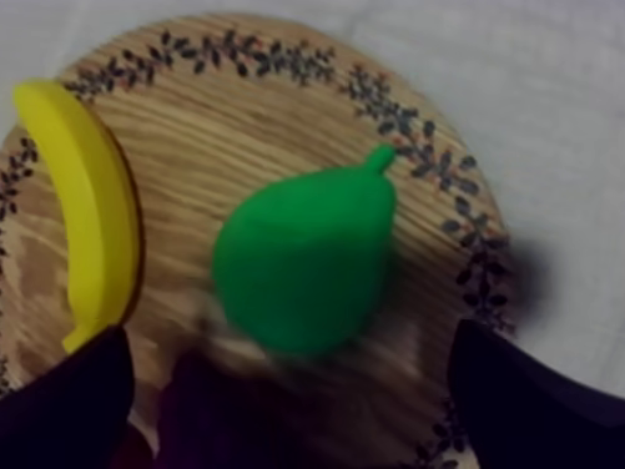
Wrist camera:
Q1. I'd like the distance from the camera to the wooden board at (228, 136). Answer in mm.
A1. About 242 mm

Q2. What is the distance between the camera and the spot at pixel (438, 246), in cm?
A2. About 21.7 cm

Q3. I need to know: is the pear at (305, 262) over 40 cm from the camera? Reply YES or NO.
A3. NO

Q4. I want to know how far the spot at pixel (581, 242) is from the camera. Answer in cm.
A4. About 21.4 cm

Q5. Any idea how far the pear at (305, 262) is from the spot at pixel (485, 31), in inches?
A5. About 6.1 in

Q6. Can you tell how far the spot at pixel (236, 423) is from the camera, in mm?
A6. About 208 mm

